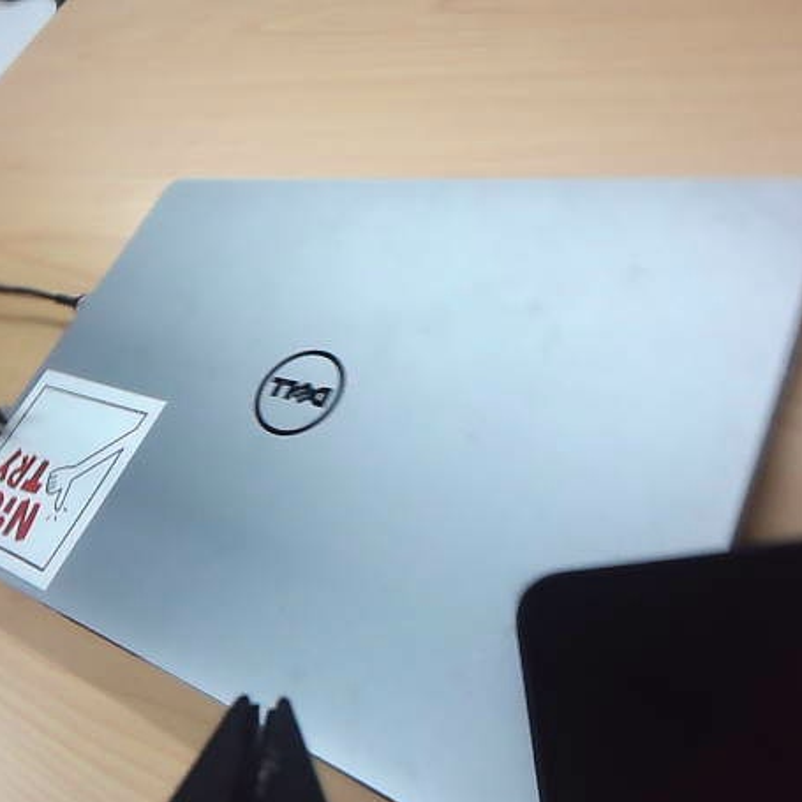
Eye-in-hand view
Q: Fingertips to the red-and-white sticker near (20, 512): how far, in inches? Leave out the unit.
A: 11.1
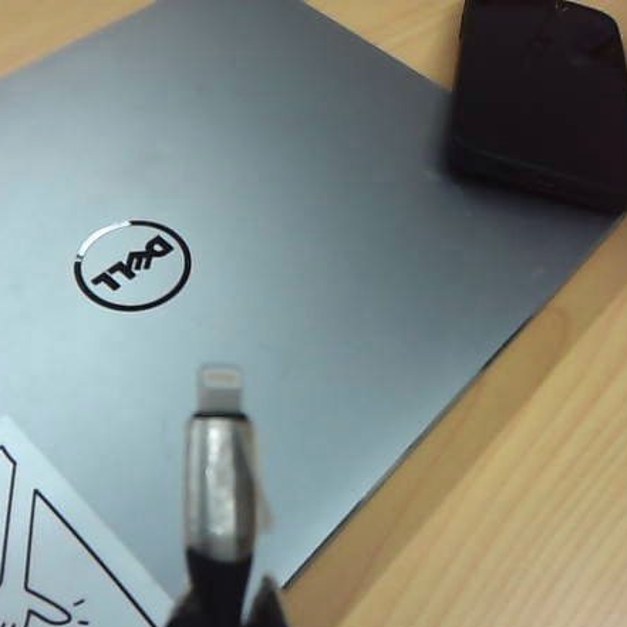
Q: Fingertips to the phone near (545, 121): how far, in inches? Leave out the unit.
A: 9.5
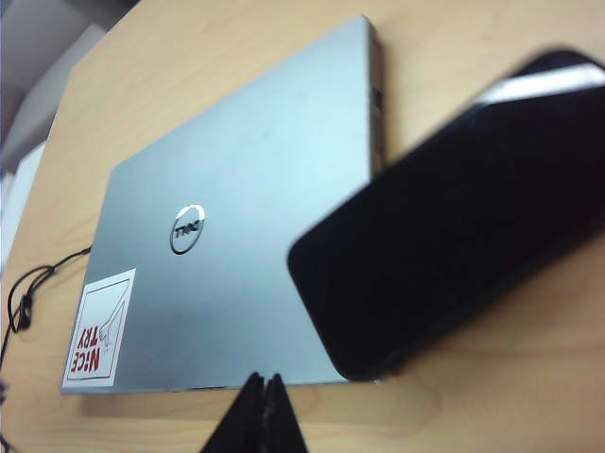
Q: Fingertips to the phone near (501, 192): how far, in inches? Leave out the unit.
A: 5.1
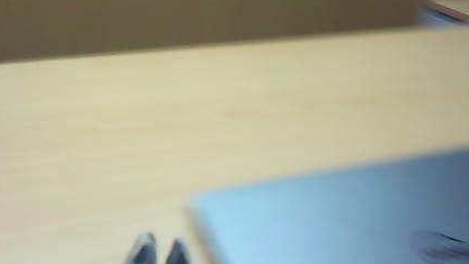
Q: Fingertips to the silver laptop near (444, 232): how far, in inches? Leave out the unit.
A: 14.0
